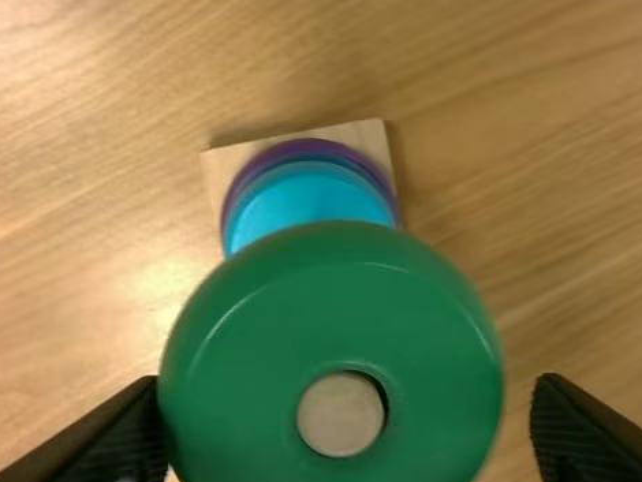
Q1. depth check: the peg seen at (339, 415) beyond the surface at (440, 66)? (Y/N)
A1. N

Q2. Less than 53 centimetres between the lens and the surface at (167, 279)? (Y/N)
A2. Y

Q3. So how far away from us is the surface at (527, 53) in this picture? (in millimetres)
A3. Roughly 253 millimetres.

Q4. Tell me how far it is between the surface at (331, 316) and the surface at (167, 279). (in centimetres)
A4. Roughly 20.3 centimetres in a straight line.

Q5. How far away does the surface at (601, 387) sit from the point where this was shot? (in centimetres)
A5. About 29.6 centimetres from the camera.

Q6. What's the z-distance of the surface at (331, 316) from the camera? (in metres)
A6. 0.083 metres, roughly.

